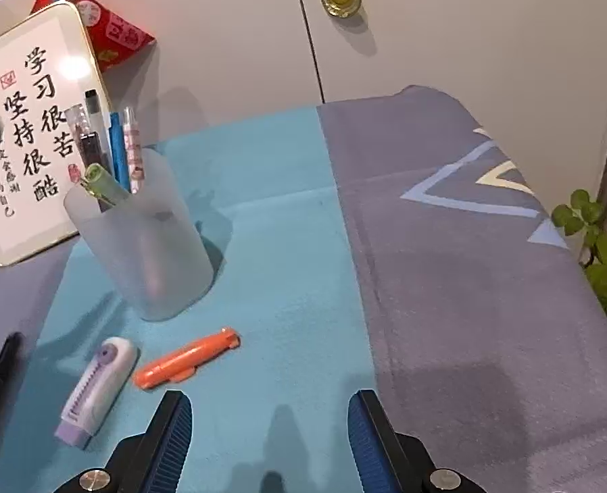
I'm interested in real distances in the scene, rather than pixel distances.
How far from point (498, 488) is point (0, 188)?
18.95 inches

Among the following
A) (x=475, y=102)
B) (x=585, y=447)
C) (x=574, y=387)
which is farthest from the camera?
(x=475, y=102)

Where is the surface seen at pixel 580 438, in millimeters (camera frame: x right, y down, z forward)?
(140, 89, 156)

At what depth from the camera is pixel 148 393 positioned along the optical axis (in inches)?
8.94

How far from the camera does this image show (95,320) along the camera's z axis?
0.930ft

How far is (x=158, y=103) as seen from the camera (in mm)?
647

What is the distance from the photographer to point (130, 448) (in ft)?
0.268

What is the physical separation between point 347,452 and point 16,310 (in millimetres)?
314

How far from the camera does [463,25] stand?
533 mm

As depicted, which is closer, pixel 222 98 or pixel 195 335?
pixel 195 335

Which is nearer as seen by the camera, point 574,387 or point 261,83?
point 574,387

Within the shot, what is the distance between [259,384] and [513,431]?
0.139 m

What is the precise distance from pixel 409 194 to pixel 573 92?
51.2 centimetres

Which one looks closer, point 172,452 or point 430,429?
point 172,452

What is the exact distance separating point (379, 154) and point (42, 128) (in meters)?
0.329

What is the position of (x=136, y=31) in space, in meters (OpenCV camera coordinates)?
(-0.245, -0.336, 0.539)

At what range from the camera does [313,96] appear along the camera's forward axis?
63.7 cm

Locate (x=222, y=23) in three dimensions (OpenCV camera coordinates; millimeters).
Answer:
(-115, -340, 556)

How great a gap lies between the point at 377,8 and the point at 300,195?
0.377m

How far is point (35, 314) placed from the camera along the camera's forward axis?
0.302m

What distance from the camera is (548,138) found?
2.084 ft

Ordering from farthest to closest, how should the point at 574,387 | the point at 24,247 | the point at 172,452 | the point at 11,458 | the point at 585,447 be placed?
the point at 24,247
the point at 11,458
the point at 574,387
the point at 585,447
the point at 172,452

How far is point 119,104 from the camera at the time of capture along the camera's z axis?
0.643 meters
